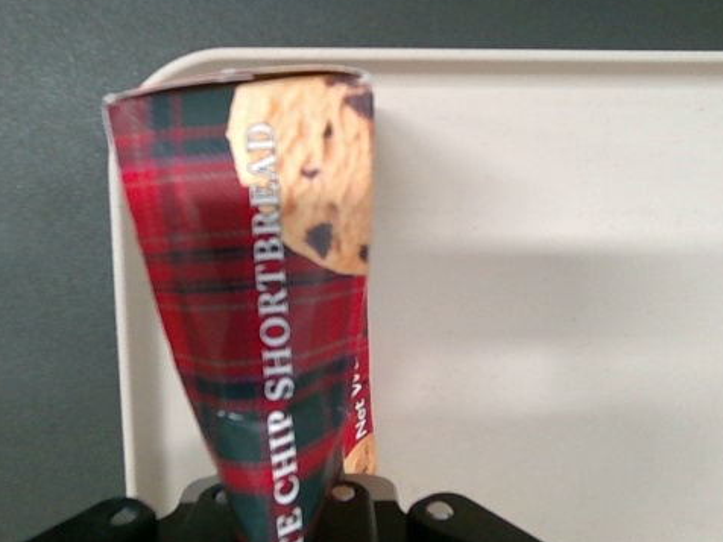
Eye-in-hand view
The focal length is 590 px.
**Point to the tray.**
x=605, y=336

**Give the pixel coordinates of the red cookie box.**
x=258, y=319

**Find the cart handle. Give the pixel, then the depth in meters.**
Not in frame

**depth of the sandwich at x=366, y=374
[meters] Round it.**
Not in the image

